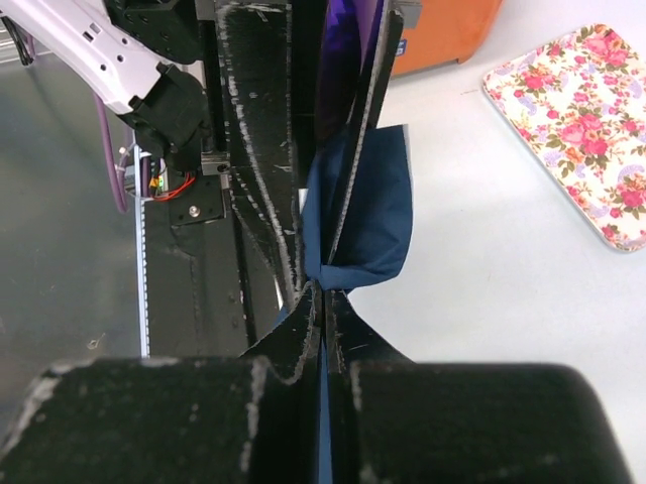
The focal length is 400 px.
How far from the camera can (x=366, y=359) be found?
78 mm

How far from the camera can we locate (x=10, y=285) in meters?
0.504

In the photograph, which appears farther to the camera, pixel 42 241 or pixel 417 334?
pixel 42 241

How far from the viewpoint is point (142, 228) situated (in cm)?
51.7

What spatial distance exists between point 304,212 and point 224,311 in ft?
1.190

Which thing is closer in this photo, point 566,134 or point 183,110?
point 183,110

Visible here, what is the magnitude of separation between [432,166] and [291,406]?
1.672 feet

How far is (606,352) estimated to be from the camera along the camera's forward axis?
431 millimetres

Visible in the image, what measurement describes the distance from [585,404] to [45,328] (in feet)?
1.930

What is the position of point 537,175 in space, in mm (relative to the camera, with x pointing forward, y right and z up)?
(506, 271, 89)

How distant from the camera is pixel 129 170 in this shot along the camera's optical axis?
55.0 centimetres

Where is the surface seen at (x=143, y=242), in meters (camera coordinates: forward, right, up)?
(0.510, -0.239, 0.002)

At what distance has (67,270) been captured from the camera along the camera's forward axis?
1.657 ft

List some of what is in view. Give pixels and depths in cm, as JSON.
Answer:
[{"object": "napkin", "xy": [379, 223], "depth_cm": 13.2}]

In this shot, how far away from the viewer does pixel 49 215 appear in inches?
21.03

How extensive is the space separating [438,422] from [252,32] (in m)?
0.123

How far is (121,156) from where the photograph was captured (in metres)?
0.553

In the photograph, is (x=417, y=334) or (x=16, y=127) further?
(x=16, y=127)
